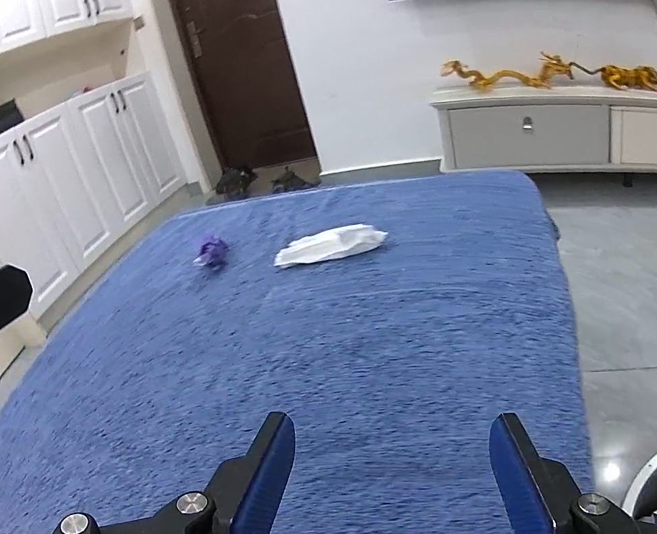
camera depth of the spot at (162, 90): 2.44 metres.
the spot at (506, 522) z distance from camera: 0.17 metres.
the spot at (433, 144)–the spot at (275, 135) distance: 1.25 metres.
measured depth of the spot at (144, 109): 2.37 metres.
